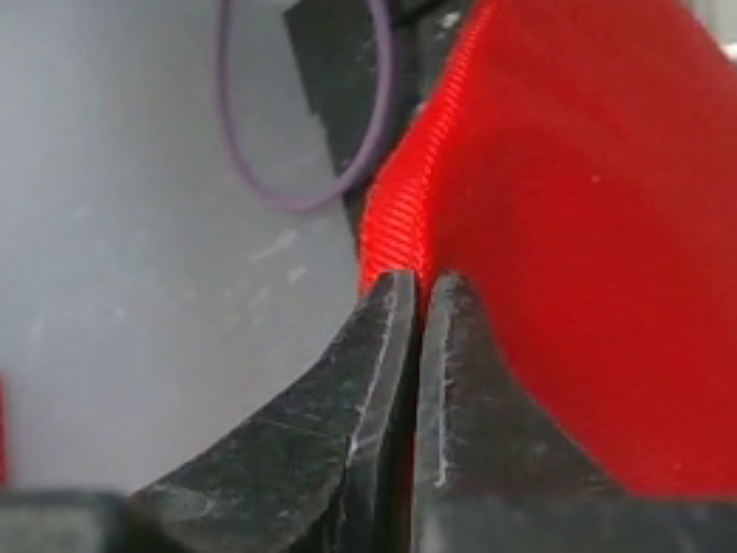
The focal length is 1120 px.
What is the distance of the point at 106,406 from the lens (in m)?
0.675

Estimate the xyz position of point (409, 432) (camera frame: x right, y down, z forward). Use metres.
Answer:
(0.004, 0.014, 0.103)

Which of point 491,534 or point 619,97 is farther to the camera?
point 619,97

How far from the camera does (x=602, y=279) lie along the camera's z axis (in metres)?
0.174

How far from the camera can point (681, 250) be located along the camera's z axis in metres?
0.193

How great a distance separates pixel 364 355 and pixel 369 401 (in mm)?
13

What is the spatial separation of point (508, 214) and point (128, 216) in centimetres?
54.3

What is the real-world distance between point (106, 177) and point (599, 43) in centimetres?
53.3

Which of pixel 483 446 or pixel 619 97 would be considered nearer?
pixel 483 446

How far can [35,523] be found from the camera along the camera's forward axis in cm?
3.5

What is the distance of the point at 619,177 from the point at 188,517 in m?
0.131

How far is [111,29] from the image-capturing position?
0.710m

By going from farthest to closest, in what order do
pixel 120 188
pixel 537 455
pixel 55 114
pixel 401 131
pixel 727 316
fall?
pixel 55 114, pixel 120 188, pixel 401 131, pixel 727 316, pixel 537 455

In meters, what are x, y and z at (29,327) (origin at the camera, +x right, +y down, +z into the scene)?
(-0.213, 0.031, 0.732)

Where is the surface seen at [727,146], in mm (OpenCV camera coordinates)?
(74, -27, 223)

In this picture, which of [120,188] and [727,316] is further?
[120,188]

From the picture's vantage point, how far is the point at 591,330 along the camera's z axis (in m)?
0.168

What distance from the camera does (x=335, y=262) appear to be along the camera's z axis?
571 mm

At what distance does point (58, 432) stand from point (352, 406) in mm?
635

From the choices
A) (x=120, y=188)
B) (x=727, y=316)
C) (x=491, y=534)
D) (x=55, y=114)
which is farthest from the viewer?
(x=55, y=114)

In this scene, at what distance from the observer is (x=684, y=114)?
0.704 ft

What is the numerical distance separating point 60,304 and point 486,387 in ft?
2.108

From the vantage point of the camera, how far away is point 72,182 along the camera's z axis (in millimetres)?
719
